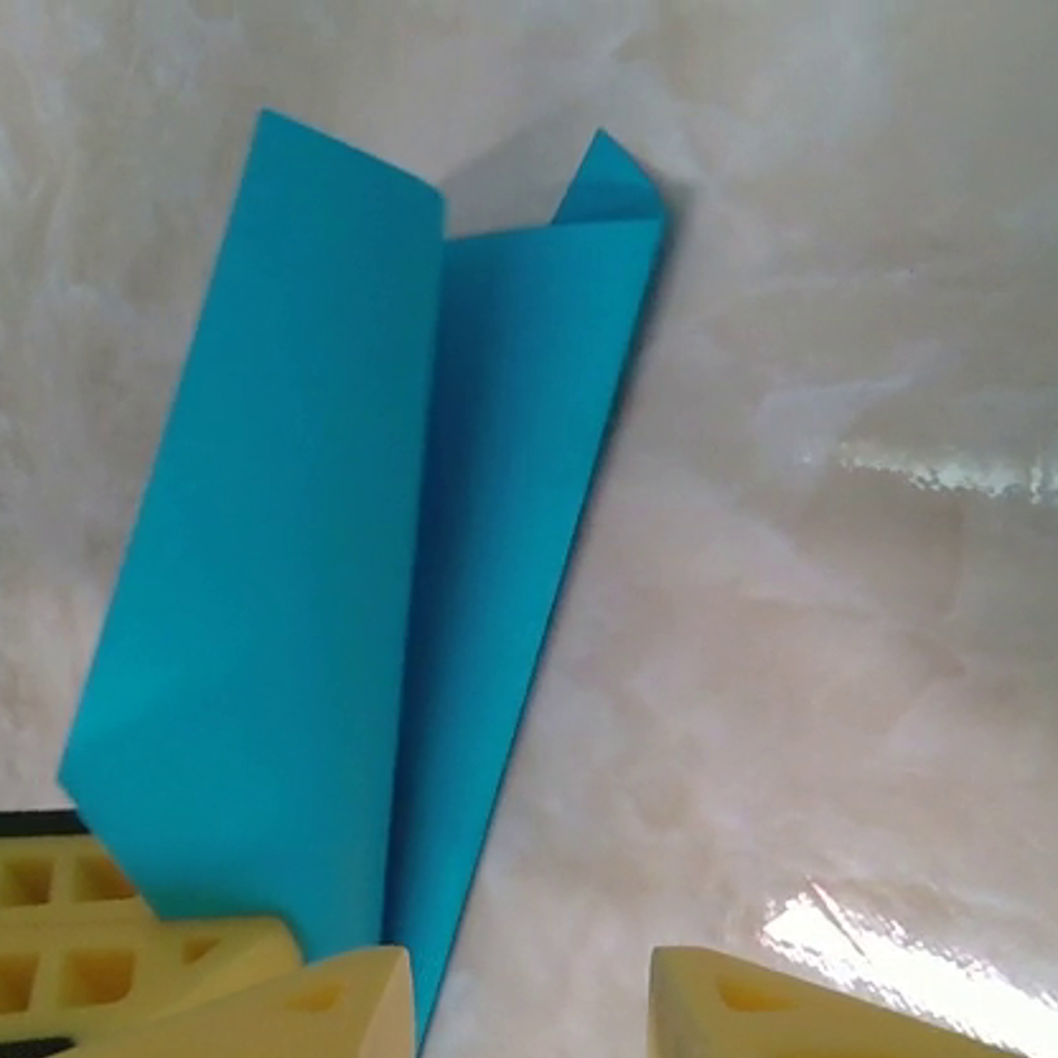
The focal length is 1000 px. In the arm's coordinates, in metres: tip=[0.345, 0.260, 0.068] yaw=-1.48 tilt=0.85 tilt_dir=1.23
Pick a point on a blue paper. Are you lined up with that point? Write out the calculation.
Blue paper: pixel (230, 759)
Going straight down, the gripper lands at: (849, 835)
Gap right in the image ≈ -0.064 m
Gap up in the image ≈ 0.010 m
Image right, in the arm's axes = (cos(yaw), sin(yaw)) = (cos(-1.48), sin(-1.48)) = (0.091, -0.996)
Image up, in the arm's axes = (-sin(yaw), cos(yaw)) = (0.996, 0.091)
Move = gap right × image right + gap up × image up = -0.064 × (0.091, -0.996) + 0.010 × (0.996, 0.091) = (0.004, 0.065) m
Goal = tip + move = (0.345, 0.260) + (0.004, 0.065) = (0.349, 0.325) m
Length of the move = √(0.004² + 0.065²) = 0.065 m
Lined up (within 0.02 m)? 0.065 ≥ 0.02, so no
